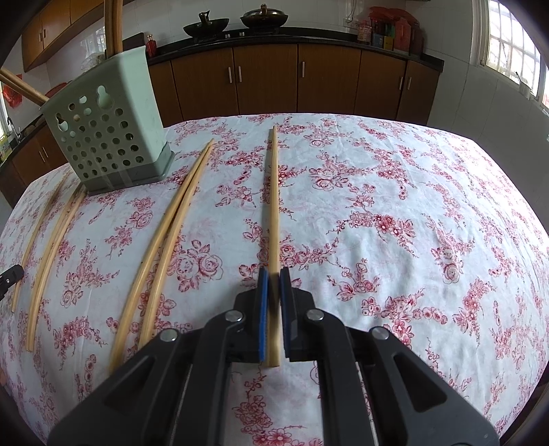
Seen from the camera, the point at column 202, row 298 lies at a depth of 12 centimetres.
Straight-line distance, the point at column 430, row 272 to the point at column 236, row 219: 16 centimetres.
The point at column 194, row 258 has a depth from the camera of 14 centimetres.
